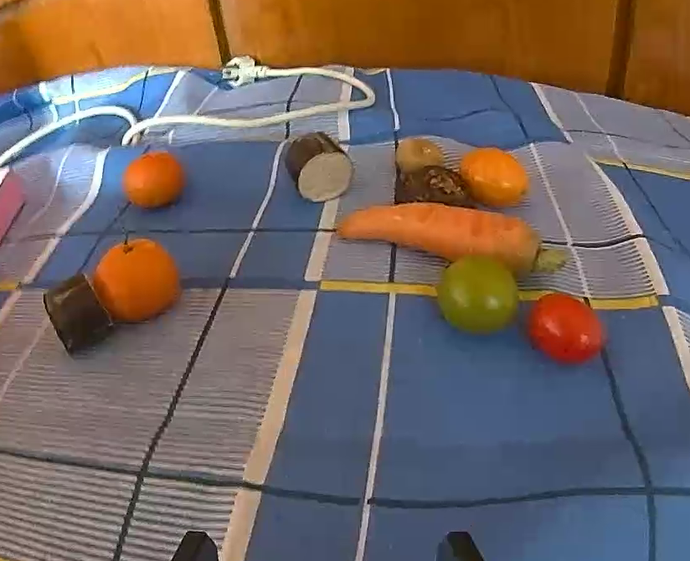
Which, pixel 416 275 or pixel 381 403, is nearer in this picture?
pixel 381 403

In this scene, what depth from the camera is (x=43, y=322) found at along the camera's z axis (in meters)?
0.229

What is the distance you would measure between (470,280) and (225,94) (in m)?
0.327

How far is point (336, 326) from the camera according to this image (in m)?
0.214

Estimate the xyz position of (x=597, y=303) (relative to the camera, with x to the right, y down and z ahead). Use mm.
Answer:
(116, 6, 219)

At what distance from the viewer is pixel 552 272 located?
23.5 centimetres

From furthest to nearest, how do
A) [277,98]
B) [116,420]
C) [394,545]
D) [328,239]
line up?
[277,98]
[328,239]
[116,420]
[394,545]

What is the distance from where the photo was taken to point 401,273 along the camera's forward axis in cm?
24.1

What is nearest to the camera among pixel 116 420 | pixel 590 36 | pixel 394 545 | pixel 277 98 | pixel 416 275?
pixel 394 545

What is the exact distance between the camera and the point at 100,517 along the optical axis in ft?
0.475

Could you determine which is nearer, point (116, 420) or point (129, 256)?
point (116, 420)

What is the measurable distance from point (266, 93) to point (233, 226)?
176mm

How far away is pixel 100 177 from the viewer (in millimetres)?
328

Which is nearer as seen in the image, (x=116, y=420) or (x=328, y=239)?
(x=116, y=420)

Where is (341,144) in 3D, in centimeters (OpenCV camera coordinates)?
(-0.2, -9.4, 34.6)

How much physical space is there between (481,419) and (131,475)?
0.411 feet

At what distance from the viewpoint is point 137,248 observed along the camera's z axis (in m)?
0.218

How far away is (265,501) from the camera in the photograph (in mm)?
149

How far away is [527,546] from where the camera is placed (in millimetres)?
129

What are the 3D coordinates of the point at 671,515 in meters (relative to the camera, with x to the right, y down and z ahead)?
(0.105, 0.067, 0.126)

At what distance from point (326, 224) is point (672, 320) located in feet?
0.598

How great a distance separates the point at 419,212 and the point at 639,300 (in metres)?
0.114
